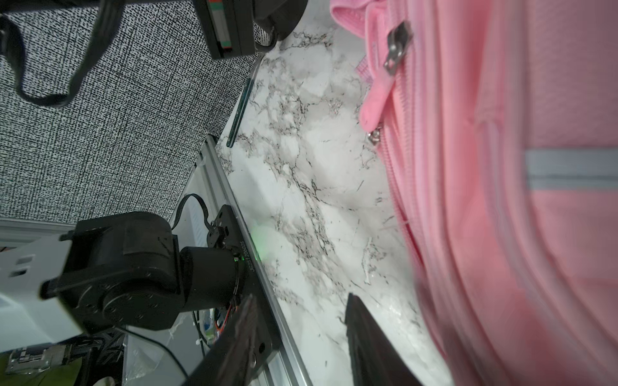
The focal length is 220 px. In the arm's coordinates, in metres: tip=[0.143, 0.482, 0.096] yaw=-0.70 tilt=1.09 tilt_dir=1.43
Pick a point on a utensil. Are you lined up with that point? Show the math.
Utensil: at (239, 110)
Going straight down, the gripper lands at: (386, 303)
Gap right in the picture ≈ -0.225 m
Gap up in the picture ≈ 0.276 m
Picture right, in the arm's axes = (cos(yaw), sin(yaw)) = (cos(-0.70), sin(-0.70)) = (0.765, -0.644)
Picture up, in the arm's axes = (-sin(yaw), cos(yaw)) = (0.644, 0.765)
Move = gap right × picture right + gap up × picture up = -0.225 × (0.765, -0.644) + 0.276 × (0.644, 0.765) = (0.006, 0.356) m
Target = tip + move = (0.143, 0.482) + (0.006, 0.356) = (0.149, 0.838) m
Distance to move = √(0.006² + 0.356²) = 0.356 m
Lined up (within 0.02 m)? 0.356 ≥ 0.02, so no
